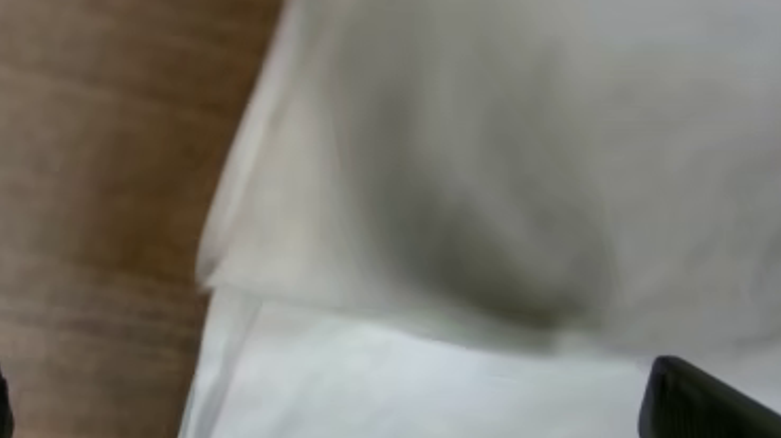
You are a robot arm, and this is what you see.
[request] Checking alignment with the white fabric at pixel x=619, y=144: does the arm go left or right?
[reply] right
[request] What's the along-axis gap between the gripper tips and the white fabric at pixel x=619, y=144?
[reply] 3.8 centimeters
[request] Relative to the claw's center line in the wrist camera, how far up or down is the white fabric at pixel x=619, y=144?
[reply] up by 2.0 centimeters
